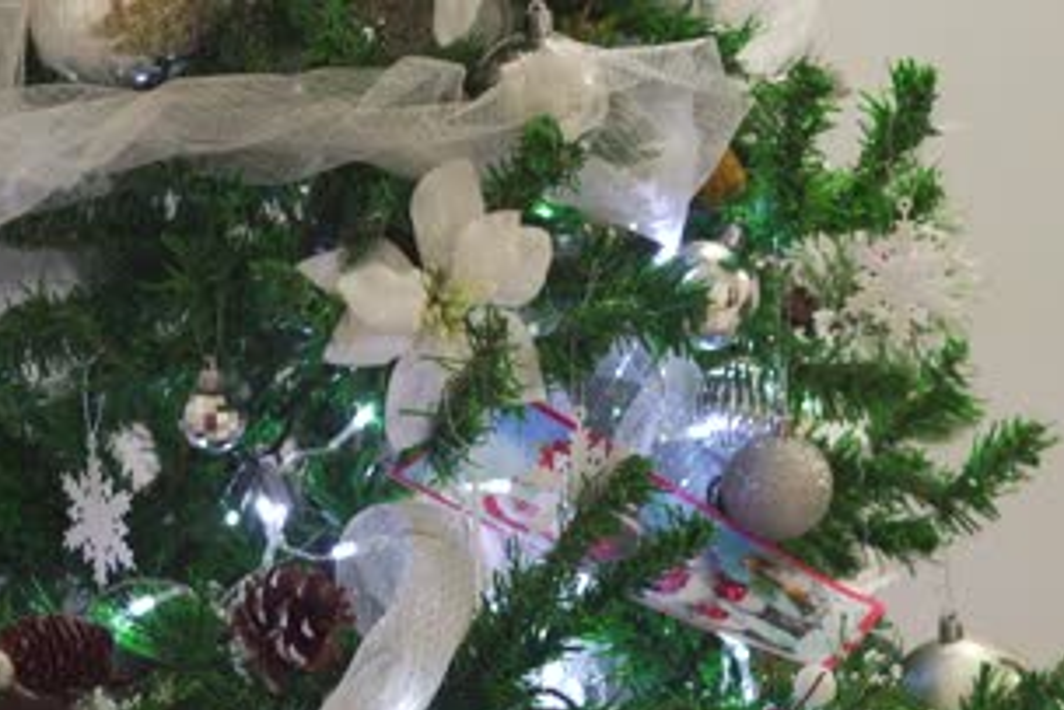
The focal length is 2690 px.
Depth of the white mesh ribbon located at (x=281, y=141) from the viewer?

148.4 centimetres

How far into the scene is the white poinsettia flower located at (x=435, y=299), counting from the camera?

146.3 centimetres

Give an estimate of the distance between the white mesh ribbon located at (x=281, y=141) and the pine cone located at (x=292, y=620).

26.7 centimetres

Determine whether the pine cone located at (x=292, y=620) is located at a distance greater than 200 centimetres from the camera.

no

